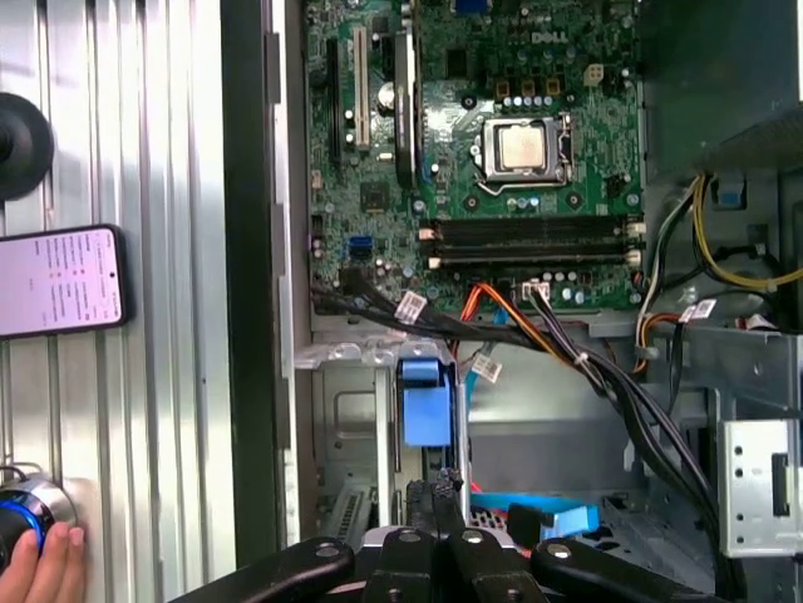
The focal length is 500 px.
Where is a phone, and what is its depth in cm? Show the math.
Location: (63, 277)
Edges: (56, 231), (66, 332)
Size in pixels = √((66 − 56)² + (332 − 231)²) = 101 px
Actual size ≈ 7.9 cm
Distance = focal length × actual size ÷ size in pixels = 500 × 7.9 ÷ 101 = 39.1 cm
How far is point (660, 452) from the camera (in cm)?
26.1
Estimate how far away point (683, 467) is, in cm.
26.6
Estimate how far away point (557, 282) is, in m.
0.363
